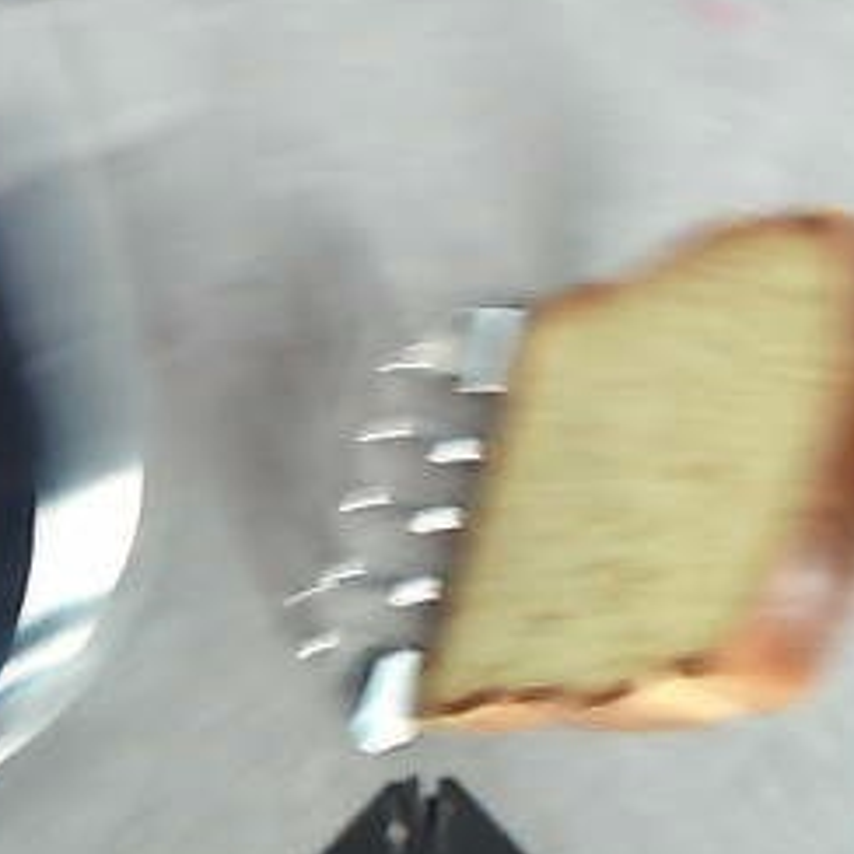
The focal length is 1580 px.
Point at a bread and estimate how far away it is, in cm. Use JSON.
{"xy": [757, 481], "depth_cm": 29.4}
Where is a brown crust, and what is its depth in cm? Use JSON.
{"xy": [764, 663], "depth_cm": 28.4}
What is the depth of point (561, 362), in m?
0.367
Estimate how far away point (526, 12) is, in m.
0.429
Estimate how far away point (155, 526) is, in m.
0.383
